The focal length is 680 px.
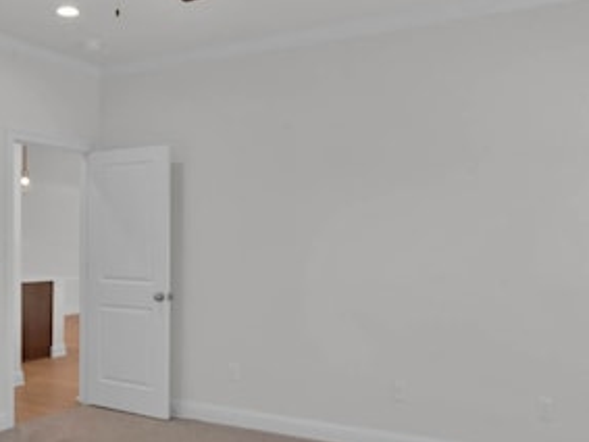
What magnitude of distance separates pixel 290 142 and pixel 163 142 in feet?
3.52

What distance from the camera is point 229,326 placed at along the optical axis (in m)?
4.96

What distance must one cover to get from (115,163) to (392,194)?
85.9 inches

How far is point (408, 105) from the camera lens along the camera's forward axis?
4485mm

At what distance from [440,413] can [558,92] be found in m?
2.00

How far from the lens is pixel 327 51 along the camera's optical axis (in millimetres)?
4716

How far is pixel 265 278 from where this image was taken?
4850 millimetres

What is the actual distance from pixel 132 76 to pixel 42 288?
3126 millimetres

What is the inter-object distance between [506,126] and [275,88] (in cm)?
155

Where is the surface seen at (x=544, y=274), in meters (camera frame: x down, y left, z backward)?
(0.31, -1.39, -4.13)

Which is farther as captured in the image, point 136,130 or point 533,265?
point 136,130

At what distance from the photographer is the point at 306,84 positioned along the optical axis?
4764 mm

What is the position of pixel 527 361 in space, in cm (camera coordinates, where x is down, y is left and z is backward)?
(81, -131, -414)

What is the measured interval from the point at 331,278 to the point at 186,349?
130 centimetres

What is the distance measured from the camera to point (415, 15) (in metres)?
4.44

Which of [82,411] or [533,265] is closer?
[533,265]

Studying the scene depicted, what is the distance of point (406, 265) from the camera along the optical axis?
4.44 m

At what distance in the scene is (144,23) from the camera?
175 inches

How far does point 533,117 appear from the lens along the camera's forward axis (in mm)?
4178

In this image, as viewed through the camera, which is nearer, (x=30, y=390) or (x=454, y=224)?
(x=454, y=224)

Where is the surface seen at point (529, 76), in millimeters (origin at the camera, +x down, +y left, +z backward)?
(-828, -1324, -4196)
